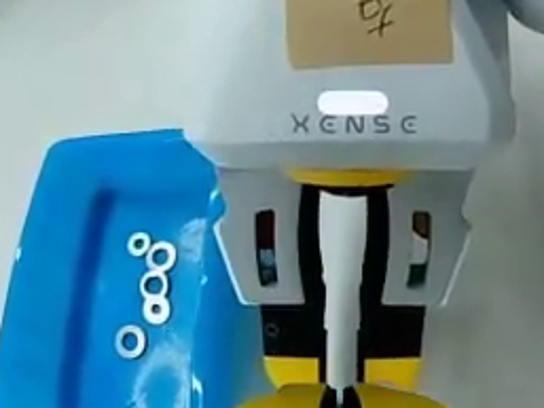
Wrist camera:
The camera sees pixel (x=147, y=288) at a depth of 10.0 in.
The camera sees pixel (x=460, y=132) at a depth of 2.5 in.
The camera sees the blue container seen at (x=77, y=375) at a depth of 9.2 in.
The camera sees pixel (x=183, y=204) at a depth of 10.9 in.
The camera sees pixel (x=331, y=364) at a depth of 8.6 in.
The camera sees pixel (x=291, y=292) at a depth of 6.0 in.
